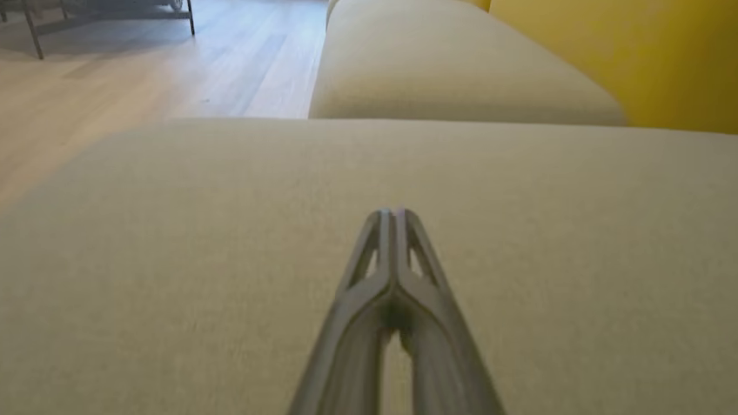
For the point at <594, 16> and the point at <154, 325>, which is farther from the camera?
the point at <594, 16>
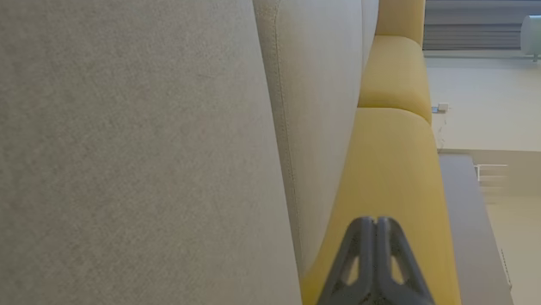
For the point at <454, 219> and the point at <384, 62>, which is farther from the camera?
the point at <384, 62>
